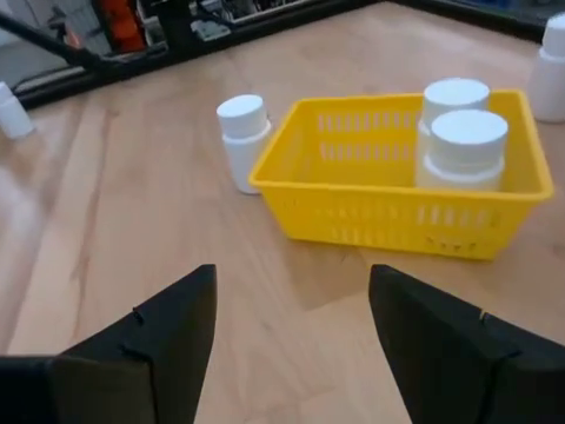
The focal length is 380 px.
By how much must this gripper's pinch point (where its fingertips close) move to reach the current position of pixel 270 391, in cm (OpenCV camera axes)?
(-0.9, 7.1, 8.0)

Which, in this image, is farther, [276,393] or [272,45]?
[272,45]

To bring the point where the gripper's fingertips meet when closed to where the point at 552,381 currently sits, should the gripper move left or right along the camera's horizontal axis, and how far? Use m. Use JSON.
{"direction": "right", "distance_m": 0.032}

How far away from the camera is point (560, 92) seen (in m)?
0.302

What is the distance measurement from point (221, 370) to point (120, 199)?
212 mm

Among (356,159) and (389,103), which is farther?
(356,159)

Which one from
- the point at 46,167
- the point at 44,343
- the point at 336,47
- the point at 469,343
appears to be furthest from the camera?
the point at 336,47

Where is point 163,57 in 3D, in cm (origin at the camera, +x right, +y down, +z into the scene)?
(-20.5, -26.4, 63.6)

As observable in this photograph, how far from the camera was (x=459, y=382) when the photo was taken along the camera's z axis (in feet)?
0.224

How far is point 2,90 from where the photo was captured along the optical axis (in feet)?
1.601

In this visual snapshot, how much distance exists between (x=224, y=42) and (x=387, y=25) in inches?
10.52

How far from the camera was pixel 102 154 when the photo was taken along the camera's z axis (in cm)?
42.7

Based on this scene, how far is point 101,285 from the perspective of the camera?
0.266 m

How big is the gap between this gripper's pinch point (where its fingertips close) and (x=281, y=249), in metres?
0.154

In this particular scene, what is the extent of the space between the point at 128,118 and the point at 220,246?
0.311 meters

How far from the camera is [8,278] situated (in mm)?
290

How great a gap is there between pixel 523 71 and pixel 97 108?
1.765 feet

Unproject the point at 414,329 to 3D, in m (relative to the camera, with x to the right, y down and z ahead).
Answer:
(0.028, 0.025, 0.083)

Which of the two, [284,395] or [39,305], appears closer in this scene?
[284,395]

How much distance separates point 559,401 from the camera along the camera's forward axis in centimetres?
4.9

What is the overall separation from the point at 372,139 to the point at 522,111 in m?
0.095

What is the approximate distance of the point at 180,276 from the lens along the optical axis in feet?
0.857

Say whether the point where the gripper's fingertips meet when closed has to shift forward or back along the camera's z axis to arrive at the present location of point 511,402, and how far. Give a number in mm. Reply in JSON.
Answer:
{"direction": "back", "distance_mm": 53}

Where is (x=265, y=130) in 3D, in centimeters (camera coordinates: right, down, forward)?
(-1.4, -6.2, 29.0)

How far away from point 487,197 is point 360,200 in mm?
60

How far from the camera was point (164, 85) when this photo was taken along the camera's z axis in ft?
1.886

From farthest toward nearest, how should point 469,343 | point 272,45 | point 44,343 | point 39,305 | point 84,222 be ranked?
1. point 272,45
2. point 84,222
3. point 39,305
4. point 44,343
5. point 469,343
